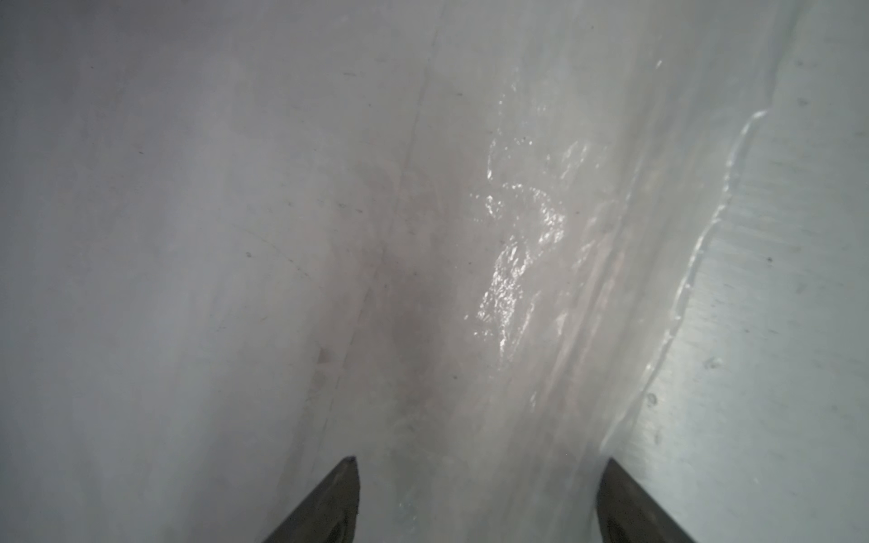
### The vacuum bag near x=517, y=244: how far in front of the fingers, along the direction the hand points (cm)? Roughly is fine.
4 centimeters forward.

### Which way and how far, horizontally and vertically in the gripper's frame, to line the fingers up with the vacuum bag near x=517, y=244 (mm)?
The sideways and vertical offset from the gripper's axis to the vacuum bag near x=517, y=244 is 24 millimeters right and 50 millimeters up.

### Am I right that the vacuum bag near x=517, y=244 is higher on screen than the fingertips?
Yes.

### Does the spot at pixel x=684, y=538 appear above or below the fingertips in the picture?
The spot at pixel x=684, y=538 appears below the fingertips in the picture.

